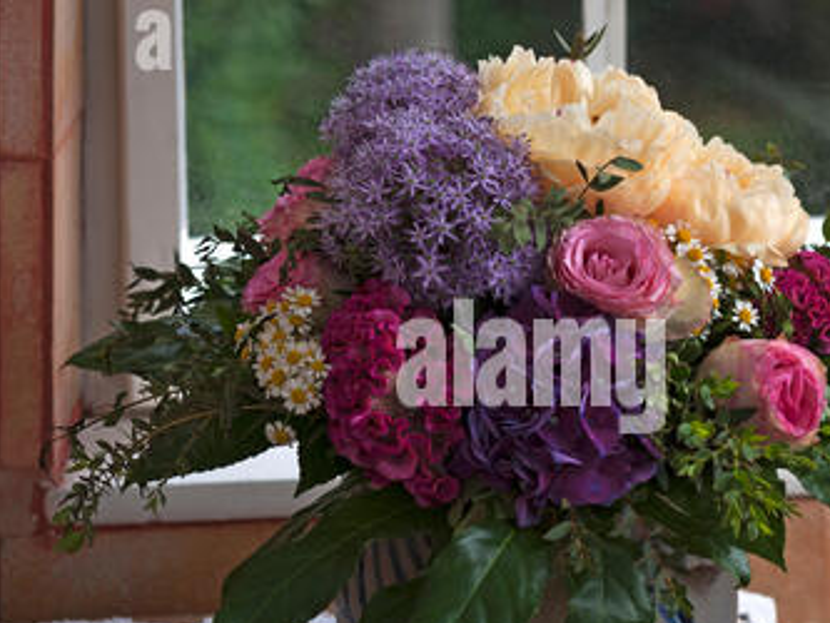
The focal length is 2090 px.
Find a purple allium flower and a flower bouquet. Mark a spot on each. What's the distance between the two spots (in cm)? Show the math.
Purple allium flower: at (427, 183), depth ~ 102.7 cm
Flower bouquet: at (527, 399), depth ~ 101.3 cm
Offset across the image ~ 11.7 cm
Depth offset = 102.7 - 101.3 = 1.4 cm
Total distance = sqrt(offset across the image**2 + depth offset**2) = sqrt(11.7**2 + 1.4**2) = 11.8 cm
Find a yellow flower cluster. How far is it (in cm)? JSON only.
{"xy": [651, 140], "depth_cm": 106.5}
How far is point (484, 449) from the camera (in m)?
1.022
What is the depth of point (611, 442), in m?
1.008
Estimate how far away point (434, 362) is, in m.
1.021
